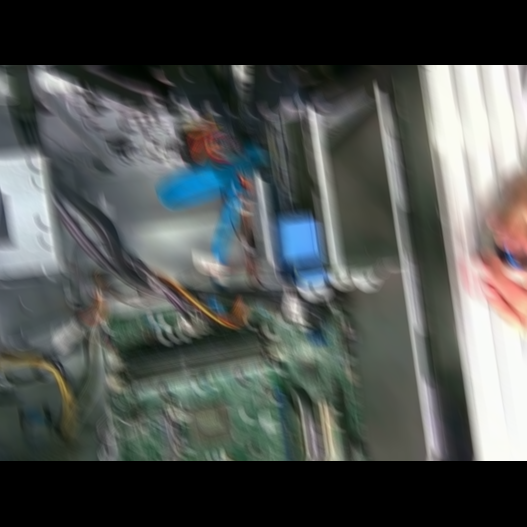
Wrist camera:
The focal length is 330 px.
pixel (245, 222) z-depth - 10.9 in.
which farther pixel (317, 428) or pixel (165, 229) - Pixel (165, 229).
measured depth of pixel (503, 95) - 16.2 in.
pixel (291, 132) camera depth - 8.0 in.
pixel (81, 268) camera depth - 9.5 in.
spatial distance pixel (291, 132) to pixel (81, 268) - 7.1 in.
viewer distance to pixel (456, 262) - 15.6 in.
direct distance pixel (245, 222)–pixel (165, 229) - 4.2 in.
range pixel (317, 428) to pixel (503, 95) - 18.0 in.
